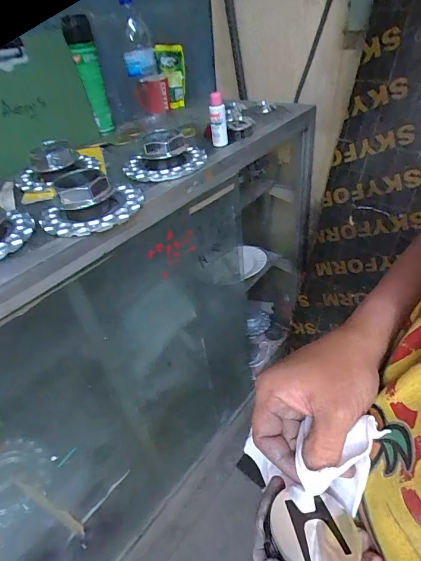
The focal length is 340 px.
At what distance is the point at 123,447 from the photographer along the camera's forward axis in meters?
0.764

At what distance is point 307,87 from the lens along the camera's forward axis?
0.916 m

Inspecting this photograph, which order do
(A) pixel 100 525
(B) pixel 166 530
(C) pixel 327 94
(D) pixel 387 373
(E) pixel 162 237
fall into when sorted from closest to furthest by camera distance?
(D) pixel 387 373, (E) pixel 162 237, (A) pixel 100 525, (C) pixel 327 94, (B) pixel 166 530

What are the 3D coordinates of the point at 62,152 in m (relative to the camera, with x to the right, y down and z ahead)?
(-0.286, -0.247, 0.663)

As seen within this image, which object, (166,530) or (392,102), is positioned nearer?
(392,102)

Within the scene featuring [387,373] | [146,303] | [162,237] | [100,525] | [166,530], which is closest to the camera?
[387,373]

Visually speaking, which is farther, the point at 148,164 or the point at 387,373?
the point at 148,164

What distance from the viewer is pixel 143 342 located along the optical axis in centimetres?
73.4

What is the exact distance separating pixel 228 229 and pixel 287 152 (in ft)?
1.080

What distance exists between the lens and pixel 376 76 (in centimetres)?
73.7

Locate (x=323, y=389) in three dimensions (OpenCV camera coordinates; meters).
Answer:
(0.082, 0.079, 0.249)

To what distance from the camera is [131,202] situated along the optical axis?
21.69 inches

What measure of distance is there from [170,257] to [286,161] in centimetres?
52.9

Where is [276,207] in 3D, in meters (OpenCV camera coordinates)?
(0.222, -0.248, 1.161)

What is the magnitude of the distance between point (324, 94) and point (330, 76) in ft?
0.136

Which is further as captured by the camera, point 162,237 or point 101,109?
point 101,109

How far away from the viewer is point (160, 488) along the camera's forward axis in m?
0.960

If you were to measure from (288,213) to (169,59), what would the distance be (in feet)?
1.985

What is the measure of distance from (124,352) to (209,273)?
265mm

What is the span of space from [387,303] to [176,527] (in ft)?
3.633

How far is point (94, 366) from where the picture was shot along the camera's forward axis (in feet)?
2.070

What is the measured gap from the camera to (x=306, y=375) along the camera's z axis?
0.259 m

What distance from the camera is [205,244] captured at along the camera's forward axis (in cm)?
74.1
